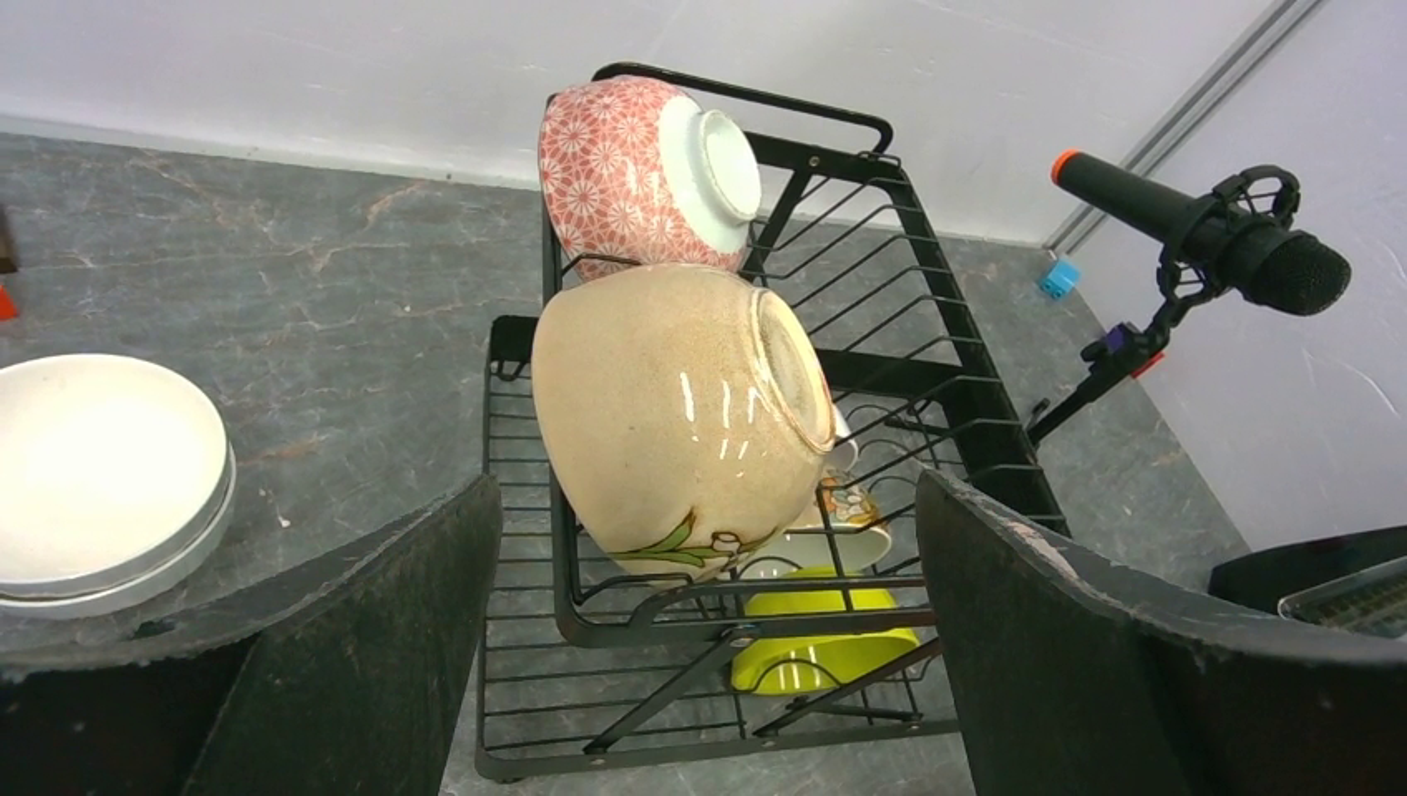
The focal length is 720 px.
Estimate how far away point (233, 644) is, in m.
0.07
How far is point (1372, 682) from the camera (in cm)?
4.6
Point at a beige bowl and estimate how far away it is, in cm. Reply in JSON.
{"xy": [672, 415], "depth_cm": 20.6}
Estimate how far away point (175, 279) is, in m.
0.49
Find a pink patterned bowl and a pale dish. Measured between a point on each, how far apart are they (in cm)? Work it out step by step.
Pink patterned bowl: pixel (639, 166), depth ≈ 28.0 cm
Pale dish: pixel (102, 481), depth ≈ 32.1 cm
Offset across the image ≈ 28.0 cm
Depth offset = 32.1 - 28.0 = 4.1 cm
Total distance = √(offset across the image² + depth offset²) = √(28.0² + 4.1²) = 28.3 cm
